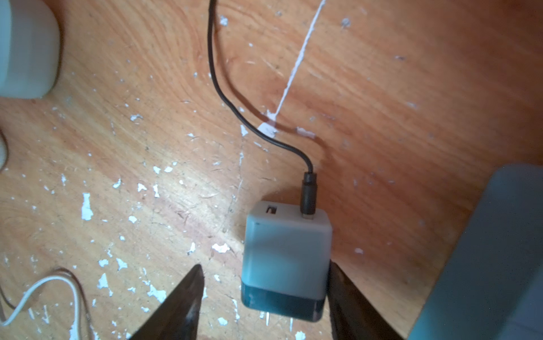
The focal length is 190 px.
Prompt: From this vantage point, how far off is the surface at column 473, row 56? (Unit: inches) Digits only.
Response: 3.4

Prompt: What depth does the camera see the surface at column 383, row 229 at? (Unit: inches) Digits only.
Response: 4.1

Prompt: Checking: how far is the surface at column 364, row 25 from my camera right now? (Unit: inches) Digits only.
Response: 3.7

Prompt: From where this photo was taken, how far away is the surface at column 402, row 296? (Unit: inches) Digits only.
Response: 4.2

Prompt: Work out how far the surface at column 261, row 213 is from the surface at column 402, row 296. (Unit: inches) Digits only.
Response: 3.6

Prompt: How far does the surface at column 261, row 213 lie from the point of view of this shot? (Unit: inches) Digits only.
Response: 3.7

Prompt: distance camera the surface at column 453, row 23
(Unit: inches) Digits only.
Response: 3.4

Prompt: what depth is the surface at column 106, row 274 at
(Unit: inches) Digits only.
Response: 5.6

